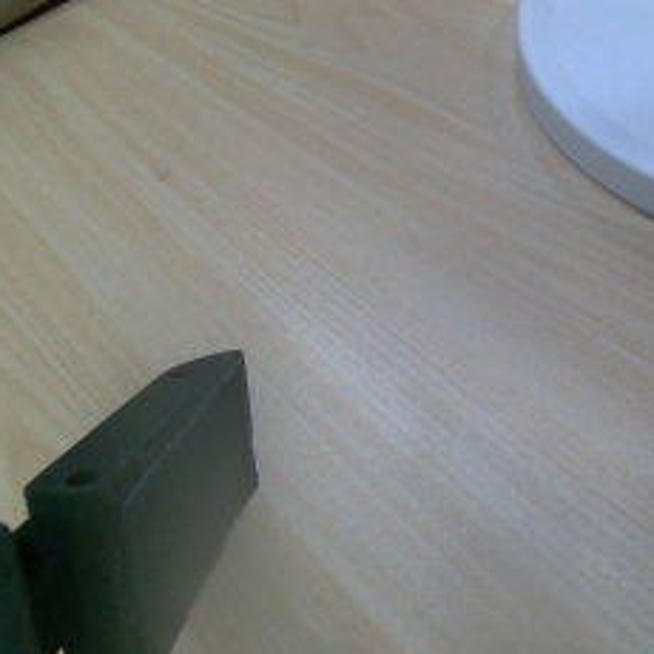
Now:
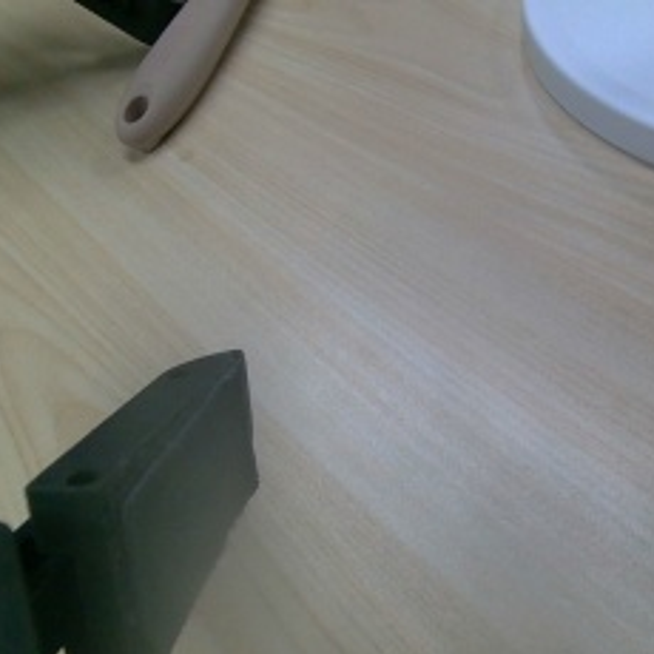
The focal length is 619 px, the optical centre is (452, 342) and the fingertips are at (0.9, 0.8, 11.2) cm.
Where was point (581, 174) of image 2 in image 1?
[572, 219]
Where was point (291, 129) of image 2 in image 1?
[273, 152]
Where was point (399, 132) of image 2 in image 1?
[385, 161]
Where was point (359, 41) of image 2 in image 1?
[347, 59]
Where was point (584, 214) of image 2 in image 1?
[574, 262]
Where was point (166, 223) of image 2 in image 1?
[138, 249]
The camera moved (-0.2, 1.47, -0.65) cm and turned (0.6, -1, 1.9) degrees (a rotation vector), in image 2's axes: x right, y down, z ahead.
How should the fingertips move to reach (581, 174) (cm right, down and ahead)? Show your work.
Match in image 1: (572, 219)
Lens distortion: small
Corrected for the turn = (572, 219) rotated by (-0.6, 1, -1.9) degrees = (579, 221)
Shift in y = 221 - 174 = 47 px
Pixels from centre = 221 - 342 = -121 px
Depth = (focal length × move down - pixels from centre × move ahead) / shift = (619 × 1.47 - (-121) × (-0.65)) / 47 = (909.93 - 78.65) / 47 = 831.28 / 47 = 17.7 cm
Right of the camera = (x - centre x) × depth / focal length = (581 - 452) × 17.7 / 619 = 3.7 cm
Down from the camera = (y - centre y) × depth / focal length = (174 - 342) × 17.7 / 619 = -4.8 cm
Offset = (right, down, depth) - fingertips = (3.7, -4.8, 17.7) - (0.9, 0.8, 11.2) = (2.8, -5.6, 6.5) cm
Between the fingers? no
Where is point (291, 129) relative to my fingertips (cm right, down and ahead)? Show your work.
Match in image 1: (273, 152)
Lens distortion: small
Corrected for the turn = (273, 152) rotated by (-0.6, 1, -1.9) degrees = (279, 166)
Shift in y = 166 - 129 = 37 px
Pixels from centre = 166 - 342 = -176 px
Depth = (focal length × move down - pixels from centre × move ahead) / shift = (619 × 1.47 - (-176) × (-0.65)) / 37 = (909.93 - 114.4) / 37 = 795.53 / 37 = 21.5 cm
Right of the camera = (x - centre x) × depth / focal length = (291 - 452) × 21.5 / 619 = -5.6 cm
Down from the camera = (y - centre y) × depth / focal length = (129 - 342) × 21.5 / 619 = -7.4 cm
Offset = (right, down, depth) - fingertips = (-5.6, -7.4, 21.5) - (0.9, 0.8, 11.2) = (-6.5, -8.2, 10.3) cm
Between the fingers? no
